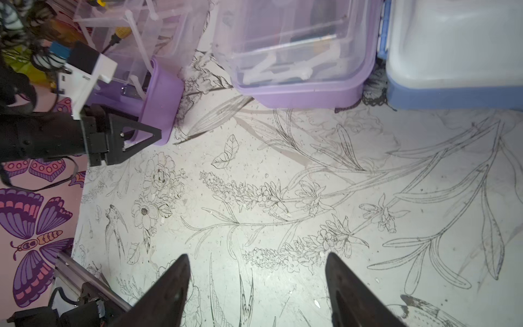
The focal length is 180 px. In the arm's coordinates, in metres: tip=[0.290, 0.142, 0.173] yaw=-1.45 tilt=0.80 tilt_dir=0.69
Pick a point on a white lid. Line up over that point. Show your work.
White lid: at (452, 56)
Where the gripper would land: (319, 225)
Gap right in the picture ~ 0.113 m
Gap up in the picture ~ 0.122 m
Picture right, in the arm's axes = (cos(yaw), sin(yaw)) = (cos(-1.45), sin(-1.45)) = (0.121, -0.993)
Picture up, in the arm's axes = (-sin(yaw), cos(yaw)) = (0.993, 0.121)
Move = gap right * picture right + gap up * picture up = 0.113 * (0.121, -0.993) + 0.122 * (0.993, 0.121) = (0.135, -0.097) m
New position = tip + move = (0.290, 0.142) + (0.135, -0.097) = (0.425, 0.045) m
Length of the move = sqrt(0.135**2 + (-0.097)**2) = 0.166 m
Already lined up (within 0.02 m)? 0.166 >= 0.02, so no
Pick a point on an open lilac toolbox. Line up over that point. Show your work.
Open lilac toolbox: at (162, 93)
Where the gripper would land: (319, 225)
Gap right in the picture ~ -0.271 m
Gap up in the picture ~ 0.215 m
Picture right, in the arm's axes = (cos(yaw), sin(yaw)) = (cos(-1.45), sin(-1.45)) = (0.121, -0.993)
Picture up, in the arm's axes = (-sin(yaw), cos(yaw)) = (0.993, 0.121)
Move = gap right * picture right + gap up * picture up = -0.271 * (0.121, -0.993) + 0.215 * (0.993, 0.121) = (0.181, 0.295) m
New position = tip + move = (0.290, 0.142) + (0.181, 0.295) = (0.471, 0.437) m
Length of the move = sqrt(0.181**2 + 0.295**2) = 0.346 m
Already lined up (within 0.02 m)? 0.346 >= 0.02, so no
